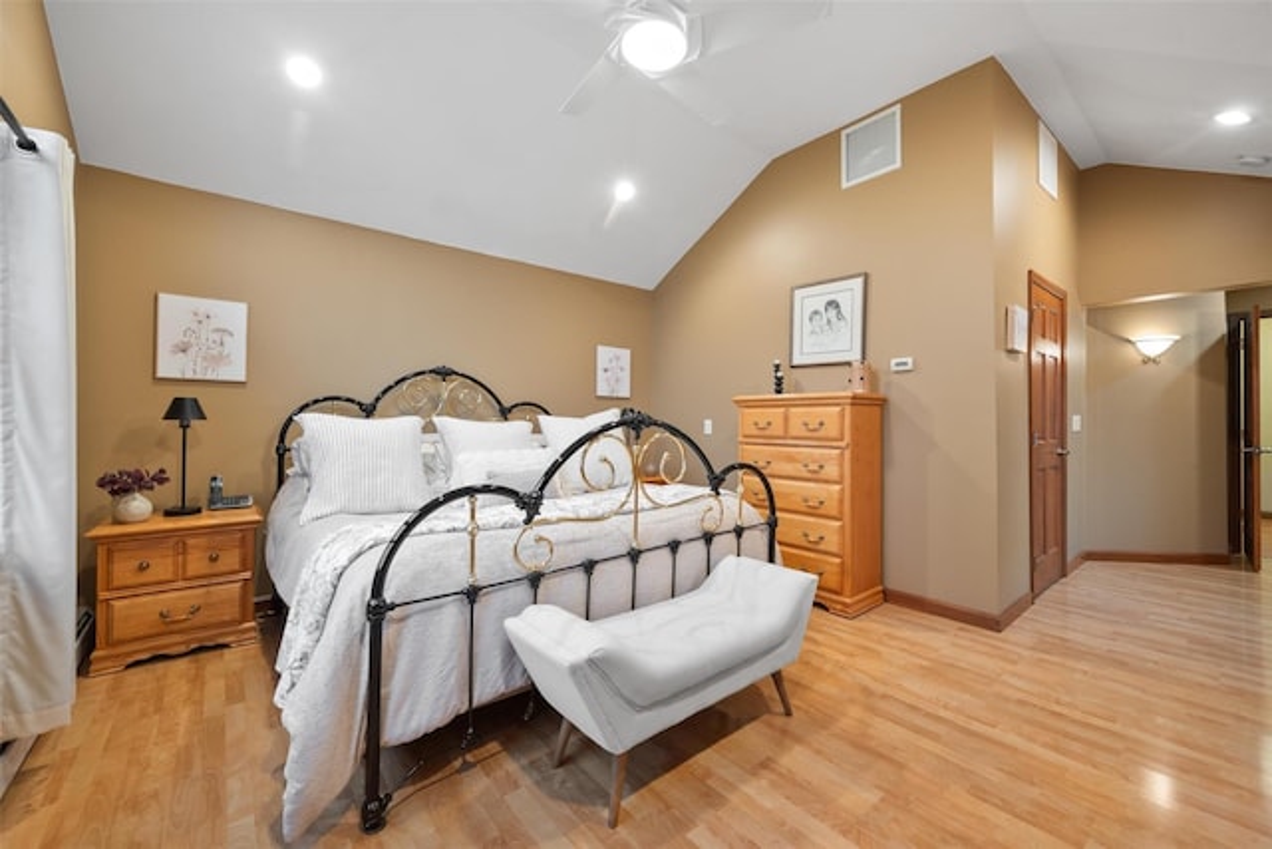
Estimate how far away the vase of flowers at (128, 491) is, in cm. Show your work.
Edge pixels: (95, 482), (169, 482)
Actual size ≈ 35.4 cm
Apparent size = 169 - 95 = 74 px
Focal length ≈ 530 px
Depth = focal length * actual size / apparent size = 530 * 35.4 / 74 = 253.5 cm
